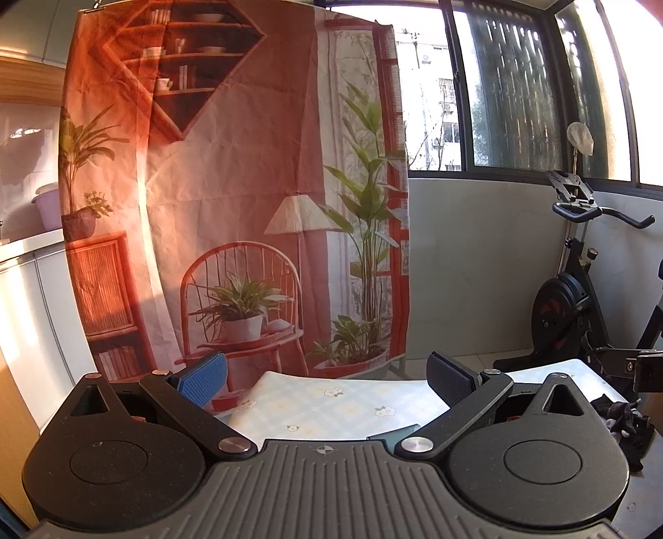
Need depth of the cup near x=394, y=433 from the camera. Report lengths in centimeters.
43.4 centimeters
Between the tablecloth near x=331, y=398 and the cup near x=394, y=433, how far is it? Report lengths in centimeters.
21.6 centimeters
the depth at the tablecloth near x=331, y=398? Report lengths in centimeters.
62.8 centimeters
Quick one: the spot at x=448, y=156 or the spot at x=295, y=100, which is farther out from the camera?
The spot at x=448, y=156
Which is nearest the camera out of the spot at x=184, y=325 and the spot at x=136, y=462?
The spot at x=136, y=462
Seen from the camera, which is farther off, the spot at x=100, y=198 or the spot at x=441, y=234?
The spot at x=441, y=234
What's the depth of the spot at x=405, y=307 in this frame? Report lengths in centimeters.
123.3 centimeters
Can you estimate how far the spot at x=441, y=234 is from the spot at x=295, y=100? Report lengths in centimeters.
92.9 centimeters
